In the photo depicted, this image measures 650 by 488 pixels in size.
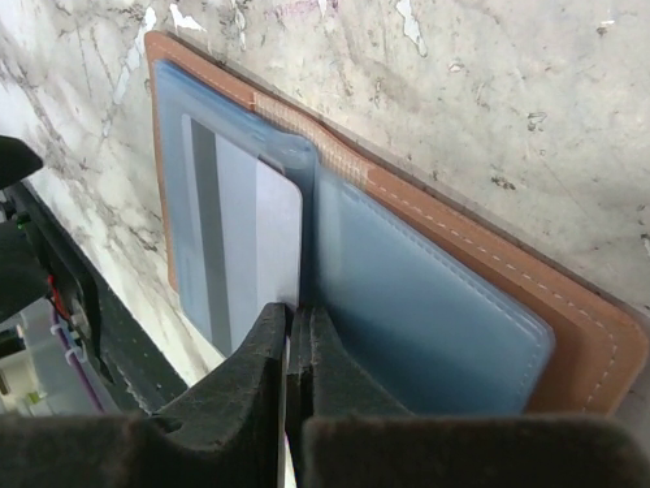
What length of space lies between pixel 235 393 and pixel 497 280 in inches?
1.91

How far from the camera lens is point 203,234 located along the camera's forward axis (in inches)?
6.88

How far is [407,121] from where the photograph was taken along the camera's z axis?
10.8 centimetres

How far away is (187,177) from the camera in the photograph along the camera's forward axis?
0.558 ft

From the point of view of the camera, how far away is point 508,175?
95 mm

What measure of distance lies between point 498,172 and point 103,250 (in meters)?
0.27

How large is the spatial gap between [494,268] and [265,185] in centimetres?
6.1

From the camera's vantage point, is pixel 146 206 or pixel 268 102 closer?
pixel 268 102

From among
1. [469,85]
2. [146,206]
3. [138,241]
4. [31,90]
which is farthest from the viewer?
[31,90]

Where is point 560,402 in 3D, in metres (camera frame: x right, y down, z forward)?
(0.040, 0.027, 0.095)

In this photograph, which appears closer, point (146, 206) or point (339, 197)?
point (339, 197)

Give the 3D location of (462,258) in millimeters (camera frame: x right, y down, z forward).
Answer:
(25, 3, 103)

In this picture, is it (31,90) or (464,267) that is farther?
(31,90)

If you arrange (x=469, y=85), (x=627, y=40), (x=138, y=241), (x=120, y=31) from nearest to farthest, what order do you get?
(x=627, y=40), (x=469, y=85), (x=120, y=31), (x=138, y=241)

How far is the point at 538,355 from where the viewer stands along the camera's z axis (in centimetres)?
9.1

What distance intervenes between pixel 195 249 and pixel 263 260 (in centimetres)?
4.3

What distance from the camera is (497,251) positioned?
3.87 inches

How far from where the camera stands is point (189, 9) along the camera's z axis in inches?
6.24

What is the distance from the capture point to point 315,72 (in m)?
0.12

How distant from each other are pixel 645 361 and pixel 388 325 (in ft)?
0.17

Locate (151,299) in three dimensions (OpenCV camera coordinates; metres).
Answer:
(-0.085, 0.027, 0.275)

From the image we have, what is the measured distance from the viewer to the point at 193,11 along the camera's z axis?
0.16 m

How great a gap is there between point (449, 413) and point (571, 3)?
0.08 metres
